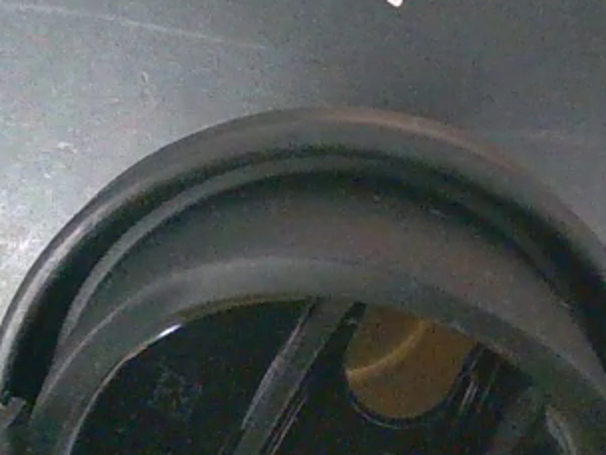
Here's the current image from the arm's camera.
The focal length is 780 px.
Does the surface at (483,178) fall at a range of less than 0.06 m from the camera? Write 1 for yes and 0 for no.
Answer: 0
Does the surface at (387,38) fall at a range of less than 0.3 m from the camera? Write 1 for yes and 0 for no.
Answer: 1
Does the surface at (461,270) fall at a range of less than 0.15 m from the camera? Write 1 for yes and 0 for no.
Answer: 1
Does the surface at (62,314) fall at a range of less than 0.2 m from the camera? Write 1 for yes and 0 for no.
Answer: 1
Does the surface at (487,12) fall at a range of less than 0.1 m from the camera? Write 1 for yes and 0 for no.
Answer: 0
Does the surface at (341,434) fall at a range of less than 0.064 m from the camera? Write 1 for yes and 0 for no.
Answer: 0
The surface at (38,62) is how far from the camera?
Answer: 0.212 m
